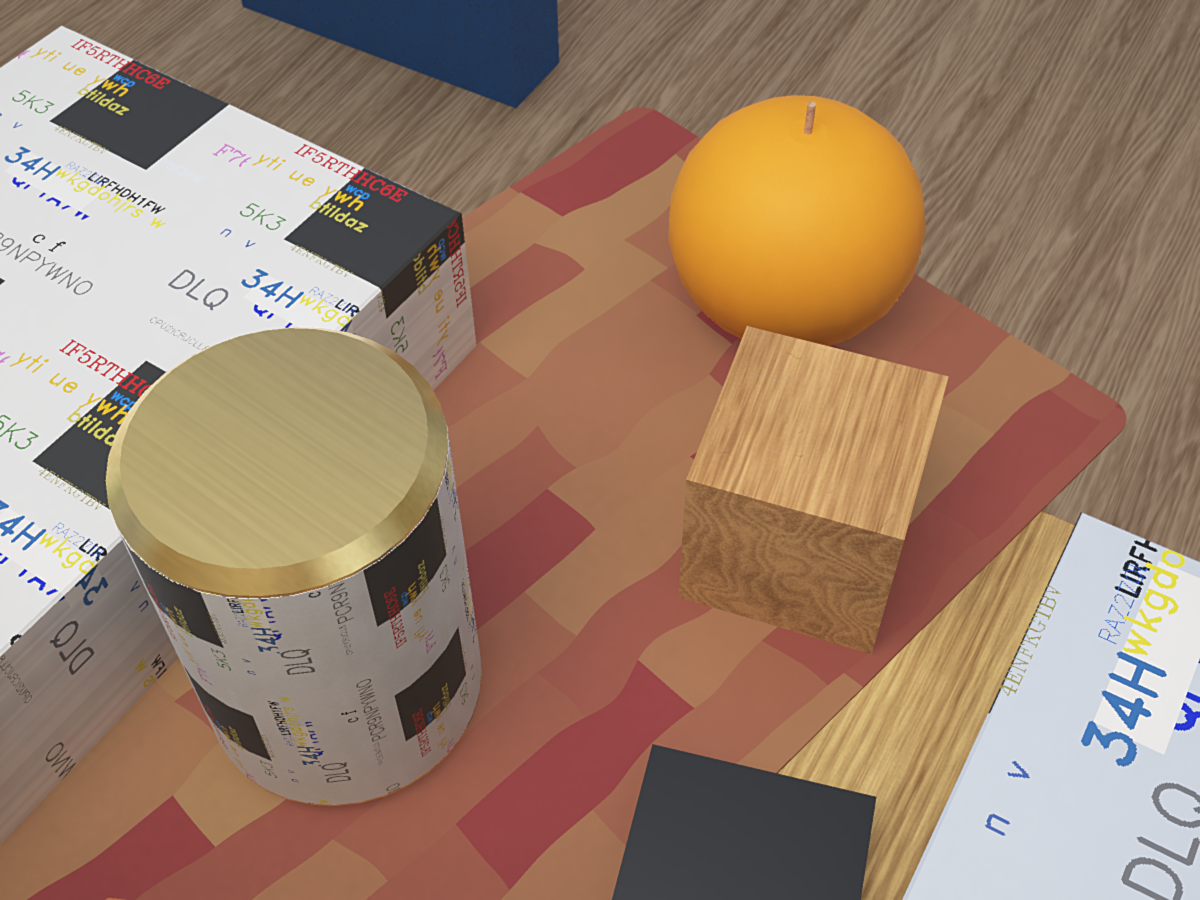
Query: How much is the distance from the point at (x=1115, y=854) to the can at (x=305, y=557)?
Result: 17 centimetres.
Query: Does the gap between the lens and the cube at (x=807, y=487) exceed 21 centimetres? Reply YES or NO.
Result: YES.
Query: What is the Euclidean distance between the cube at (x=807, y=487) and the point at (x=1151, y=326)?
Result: 117 centimetres.
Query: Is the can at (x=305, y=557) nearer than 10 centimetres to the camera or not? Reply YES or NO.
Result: NO.
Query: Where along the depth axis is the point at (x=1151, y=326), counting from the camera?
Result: 142 centimetres.
